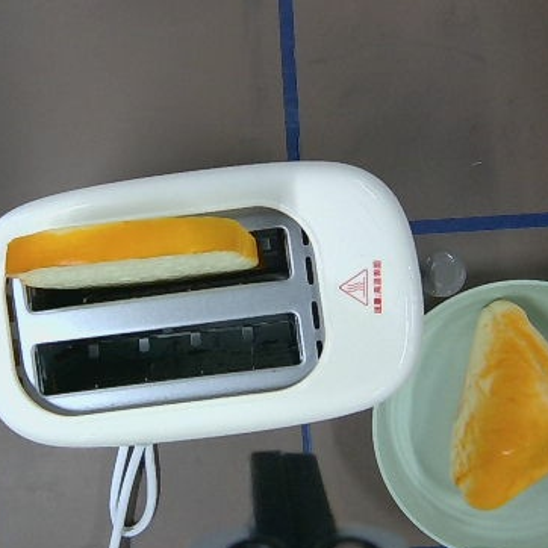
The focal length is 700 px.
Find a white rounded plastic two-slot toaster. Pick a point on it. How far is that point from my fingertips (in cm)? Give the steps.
Where the fingertips would meet: pixel (281, 495), depth ≈ 16.0 cm
White rounded plastic two-slot toaster: pixel (306, 336), depth ≈ 34.0 cm
Ahead = object depth − fingertip depth = 34.0 − 16.0 = 18.0 cm
Right of the fingertips ≈ 2.5 cm
Down from the fingertips ≈ -1.2 cm
Distance = √(ahead² + right² + down²) = √(18.0² + 2.5² + (-1.2)²) = 18.2 cm
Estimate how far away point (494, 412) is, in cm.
45.8
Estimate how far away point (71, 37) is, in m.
0.493
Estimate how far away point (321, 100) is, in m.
0.490
